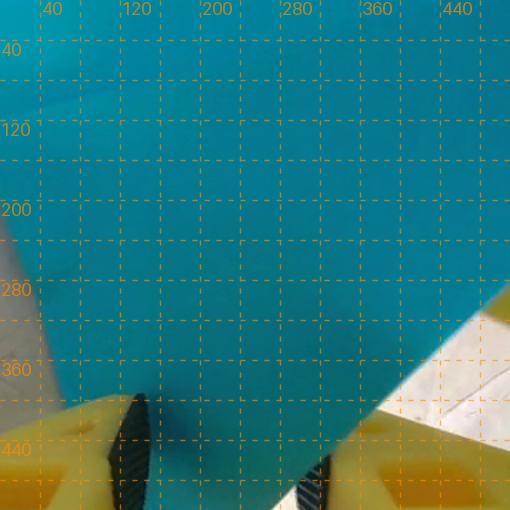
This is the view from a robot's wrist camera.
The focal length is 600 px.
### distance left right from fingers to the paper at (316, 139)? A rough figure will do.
right 1 centimeter

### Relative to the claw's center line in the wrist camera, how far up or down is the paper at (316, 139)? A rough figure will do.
up 5 centimeters

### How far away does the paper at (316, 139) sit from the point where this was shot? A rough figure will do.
6 centimeters

